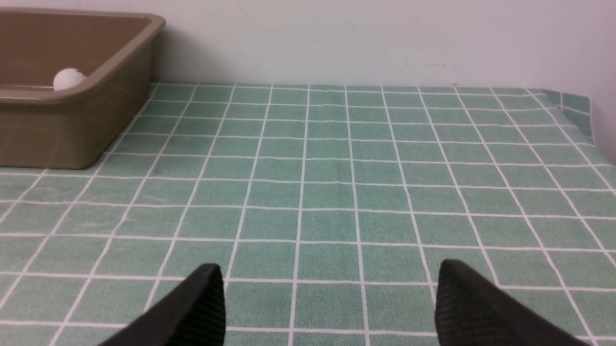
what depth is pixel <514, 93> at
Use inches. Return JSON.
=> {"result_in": 22.4}
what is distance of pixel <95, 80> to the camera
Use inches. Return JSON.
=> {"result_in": 14.2}
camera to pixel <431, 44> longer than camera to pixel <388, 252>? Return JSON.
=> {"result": true}
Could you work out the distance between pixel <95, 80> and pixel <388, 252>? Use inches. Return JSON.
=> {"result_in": 10.8}
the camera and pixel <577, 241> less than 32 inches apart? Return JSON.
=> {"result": true}
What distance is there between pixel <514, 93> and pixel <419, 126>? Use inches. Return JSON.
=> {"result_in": 6.5}
